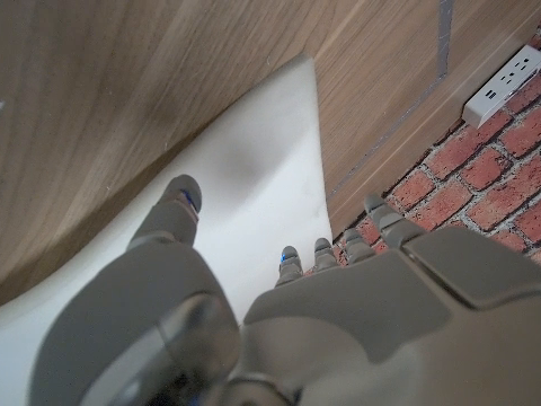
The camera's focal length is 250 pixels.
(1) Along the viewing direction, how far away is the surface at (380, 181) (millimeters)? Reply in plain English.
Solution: The surface at (380, 181) lies at roughly 563 mm from the camera.
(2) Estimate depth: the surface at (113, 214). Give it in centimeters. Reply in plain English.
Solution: In this image, the depth of the surface at (113, 214) is roughly 21.6 cm.
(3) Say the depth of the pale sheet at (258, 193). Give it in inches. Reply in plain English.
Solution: The pale sheet at (258, 193) is at a depth of 11.4 in.
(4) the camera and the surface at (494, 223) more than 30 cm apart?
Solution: Yes.
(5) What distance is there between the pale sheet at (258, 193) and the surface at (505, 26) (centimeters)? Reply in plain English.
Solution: The surface at (505, 26) lies at a distance from the pale sheet at (258, 193) of about 45.1 cm.
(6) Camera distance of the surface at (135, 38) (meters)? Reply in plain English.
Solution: The distance between the lens and the surface at (135, 38) is 0.141 m.
